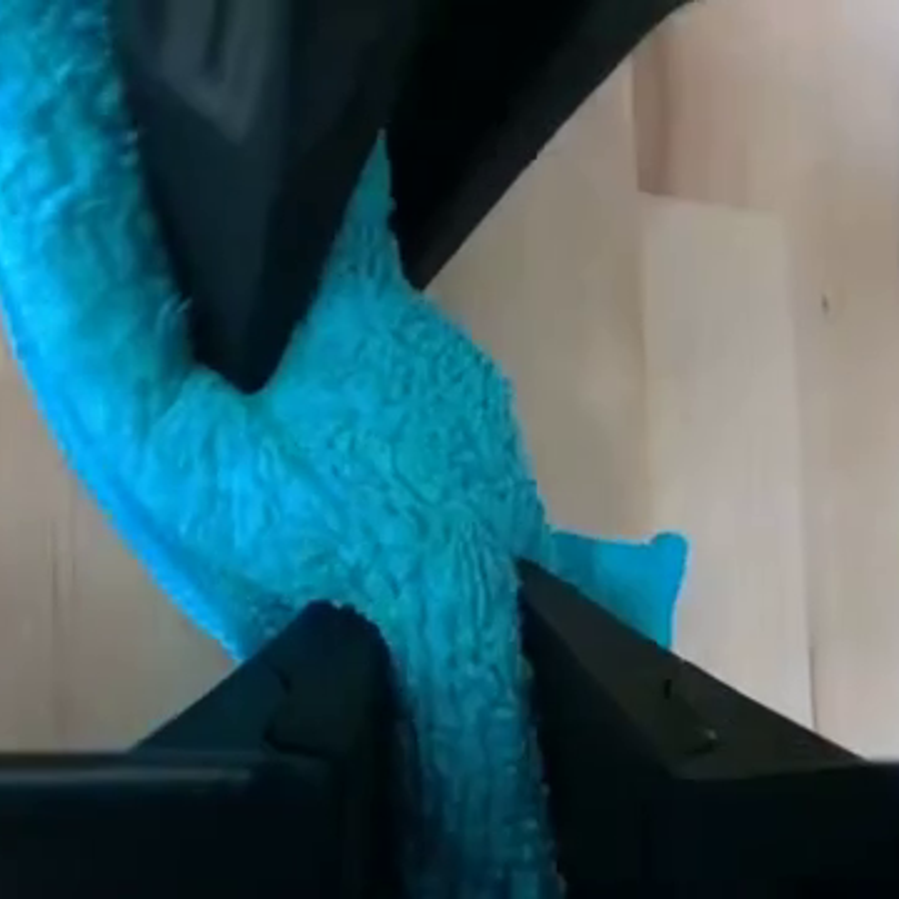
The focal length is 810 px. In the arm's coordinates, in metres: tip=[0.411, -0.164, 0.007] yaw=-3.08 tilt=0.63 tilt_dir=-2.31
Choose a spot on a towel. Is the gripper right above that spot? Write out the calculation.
Towel: pixel (335, 488)
Going straight down, the gripper lands at: (413, 590)
Offset right in the image ~ -0.022 m
Offset up in the image ~ 0.014 m
Image right, in the arm's axes = (cos(yaw), sin(yaw)) = (cos(-3.08), sin(-3.08)) = (-0.998, -0.062)
Image up, in the arm's axes = (-sin(yaw), cos(yaw)) = (0.062, -0.998)
Move = offset right * image right + offset up * image up = -0.022 * (-0.998, -0.062) + 0.014 * (0.062, -0.998) = (0.023, -0.013) m
Goal = tip + move = (0.411, -0.164) + (0.023, -0.013) = (0.434, -0.177) m
Length of the move = sqrt(0.023**2 + (-0.013)**2) = 0.026 m
Lined up (within 0.02 m)? 0.026 >= 0.02, so no
